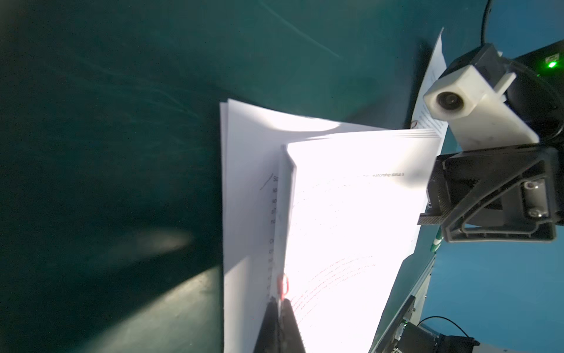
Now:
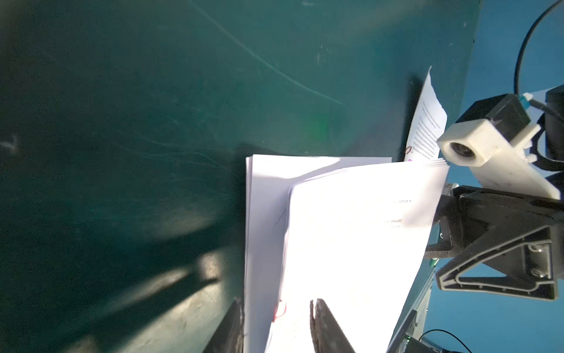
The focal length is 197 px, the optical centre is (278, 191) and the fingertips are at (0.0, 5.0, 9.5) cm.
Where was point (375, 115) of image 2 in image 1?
[379, 79]
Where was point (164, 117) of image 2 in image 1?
[109, 38]
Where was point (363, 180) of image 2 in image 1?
[363, 146]
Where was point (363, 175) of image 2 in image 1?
[363, 139]
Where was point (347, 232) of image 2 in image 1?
[342, 204]
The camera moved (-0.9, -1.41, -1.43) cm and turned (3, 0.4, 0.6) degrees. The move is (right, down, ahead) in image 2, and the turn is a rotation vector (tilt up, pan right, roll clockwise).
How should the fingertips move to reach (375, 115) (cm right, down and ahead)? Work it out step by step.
Match in image 1: (379, 79)
Lens distortion: small
With the camera's turn undone = (379, 79) rotated by (-3, -0.4, -0.6) degrees = (373, 92)
Disparity in y = 92 - 115 = -23 px
Pixels from centre = 92 - 191 = -99 px
Depth = (focal length × move down - pixels from centre × move ahead) / disparity = (197 × (-1.41) - (-99) × (-1.43)) / (-23) = (-277.77 - 141.57) / (-23) = -419.34 / (-23) = 18.2 cm
Right of the camera ≈ 9.0 cm
Down from the camera ≈ -6.6 cm
Offset = (right, down, depth) - fingertips = (9.0, -6.6, 18.2) - (0.0, 5.0, 9.5) = (9.0, -11.6, 8.7) cm
Would closing now pinch that exact spot? no
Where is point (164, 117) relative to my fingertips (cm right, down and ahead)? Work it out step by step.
Match in image 1: (109, 38)
Lens distortion: small
With the camera's turn undone = (109, 38) rotated by (-3, -0.4, -0.6) degrees = (112, 55)
Disparity in y = 55 - 117 = -62 px
Pixels from centre = 55 - 191 = -136 px
Depth = (focal length × move down - pixels from centre × move ahead) / disparity = (197 × (-1.41) - (-136) × (-1.43)) / (-62) = (-277.77 - 194.48) / (-62) = -472.25 / (-62) = 7.6 cm
Right of the camera ≈ -4.4 cm
Down from the camera ≈ -2.7 cm
Offset = (right, down, depth) - fingertips = (-4.4, -2.7, 7.6) - (0.0, 5.0, 9.5) = (-4.4, -7.7, -1.9) cm
Would closing now pinch that exact spot? no
